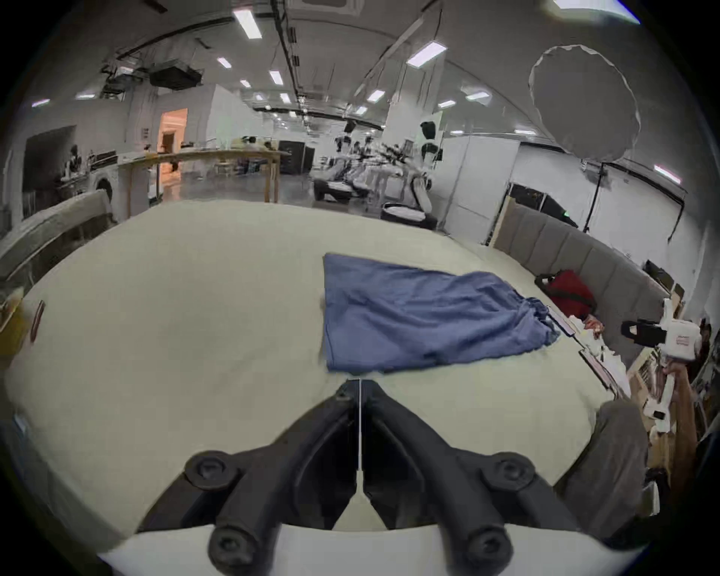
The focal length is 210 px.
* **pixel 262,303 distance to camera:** 0.32 meters
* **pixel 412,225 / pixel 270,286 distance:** 2.40 meters
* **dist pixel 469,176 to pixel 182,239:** 3.54 meters
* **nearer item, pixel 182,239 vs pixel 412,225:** pixel 182,239
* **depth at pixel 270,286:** 0.36 meters
